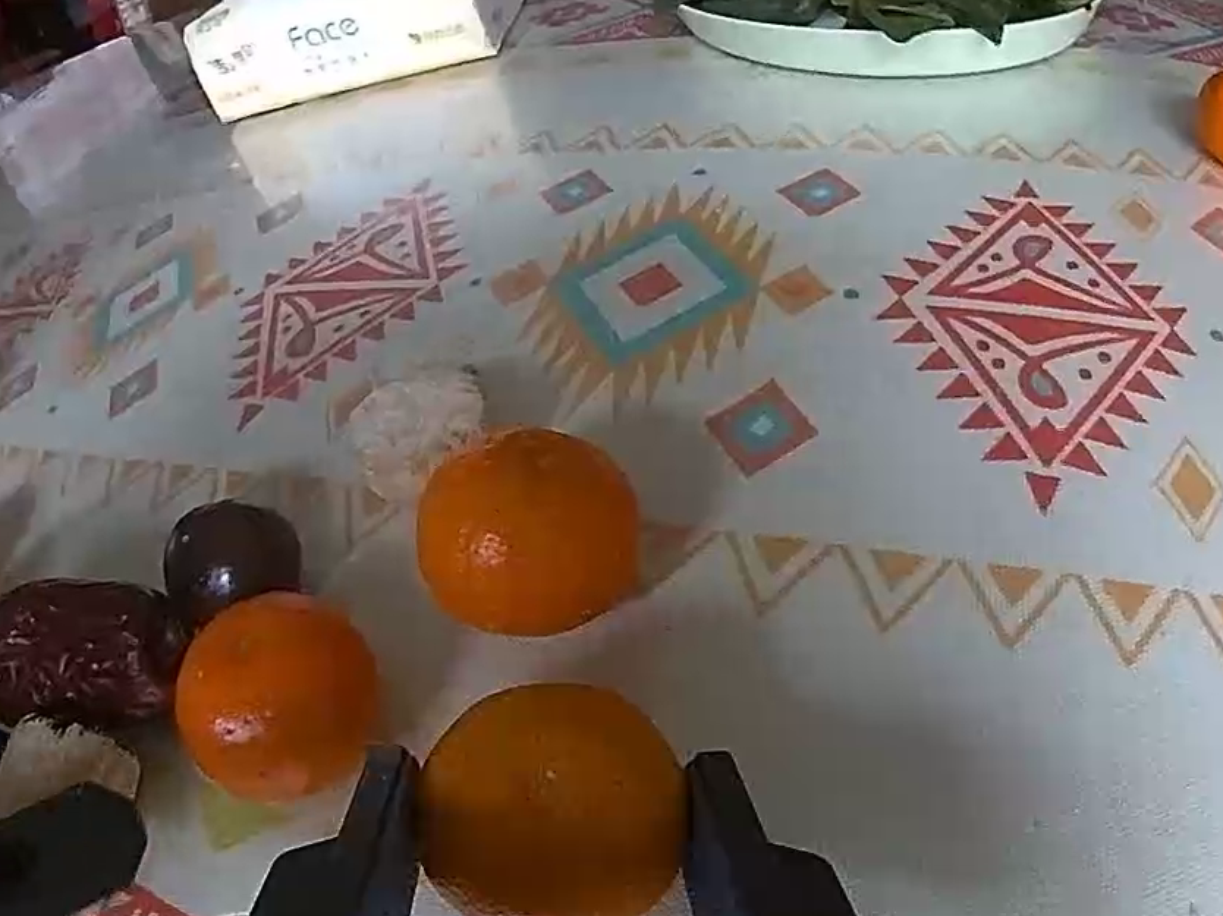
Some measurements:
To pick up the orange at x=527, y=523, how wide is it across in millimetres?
Probably around 35 mm.
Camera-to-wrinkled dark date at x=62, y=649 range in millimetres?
The camera is 148 mm from the wrinkled dark date at x=62, y=649.
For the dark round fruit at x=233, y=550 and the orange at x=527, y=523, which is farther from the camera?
the dark round fruit
